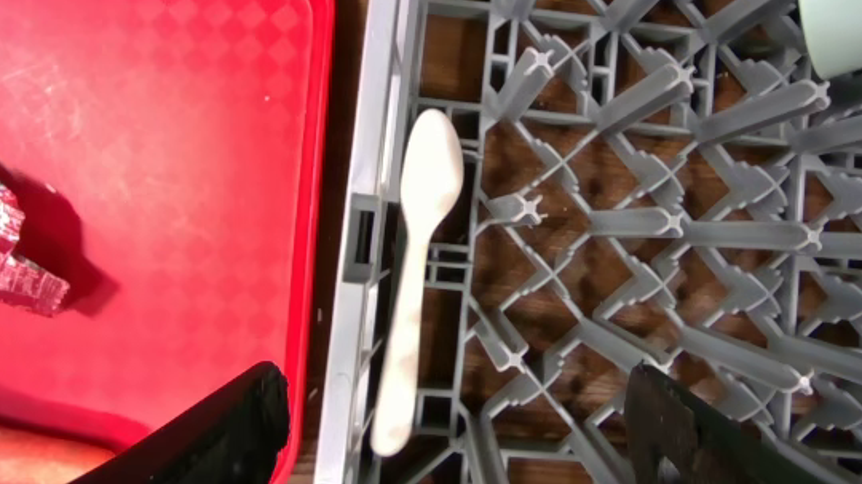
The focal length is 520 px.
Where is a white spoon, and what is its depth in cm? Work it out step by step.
Location: (415, 264)
Edge pixels: (381, 456), (443, 113)
Apparent size = sqrt((443 - 381)**2 + (456 - 113)**2) = 349 px
Physical size ~ 15.9 cm
Distance from the camera = focal length * physical size / apparent size = 520 * 15.9 / 349 = 23.7 cm
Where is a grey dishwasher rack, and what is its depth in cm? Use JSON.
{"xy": [668, 234], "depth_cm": 19.0}
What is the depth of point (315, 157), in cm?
25.5
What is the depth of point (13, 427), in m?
0.255
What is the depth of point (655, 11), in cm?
28.0
